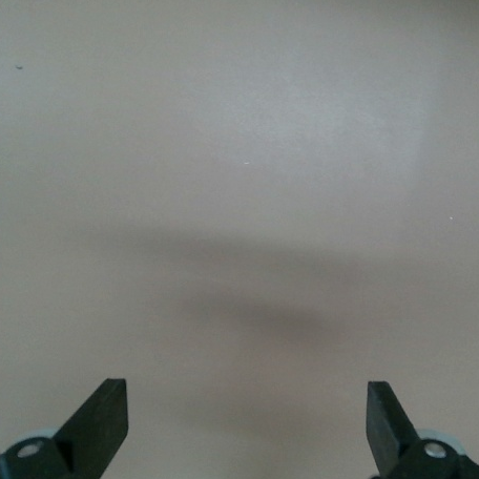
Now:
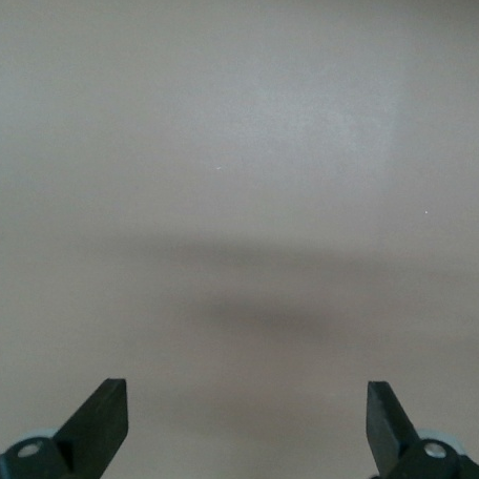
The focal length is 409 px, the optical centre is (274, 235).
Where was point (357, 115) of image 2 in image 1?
[388, 117]
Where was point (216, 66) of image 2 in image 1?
[251, 60]
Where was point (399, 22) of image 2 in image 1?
[436, 27]
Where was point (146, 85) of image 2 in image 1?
[179, 75]
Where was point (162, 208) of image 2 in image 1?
[187, 199]
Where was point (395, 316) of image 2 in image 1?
[413, 319]
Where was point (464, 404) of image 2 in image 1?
[475, 410]
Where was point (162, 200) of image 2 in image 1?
[188, 191]
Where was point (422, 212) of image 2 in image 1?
[446, 218]
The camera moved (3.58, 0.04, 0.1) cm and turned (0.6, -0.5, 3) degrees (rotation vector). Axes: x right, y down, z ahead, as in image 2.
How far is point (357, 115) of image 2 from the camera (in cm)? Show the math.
In image 1: (388, 117)
Lens distortion: small
Without the rotation = (388, 117) rotated by (-0.6, 0.5, -3) degrees = (385, 115)
Shift in x = 385 - 357 = 28 px
Pixels from centre = 385 - 274 = 111 px
Depth = (focal length × move right - pixels from centre × move ahead) / shift = (409 × 3.58 - 111 × 0.1) / 28 = (1464.22 - 11.1) / 28 = 1453.12 / 28 = 51.9 cm
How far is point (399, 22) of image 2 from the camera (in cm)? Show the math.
In image 1: (436, 27)
Lens distortion: small
Without the rotation = (436, 27) rotated by (-0.6, 0.5, -3) degrees = (428, 23)
Shift in x = 428 - 399 = 29 px
Pixels from centre = 428 - 274 = 154 px
Depth = (focal length × move right - pixels from centre × move ahead) / shift = (409 × 3.58 - 154 × 0.1) / 29 = (1464.22 - 15.4) / 29 = 1448.82 / 29 = 50.0 cm
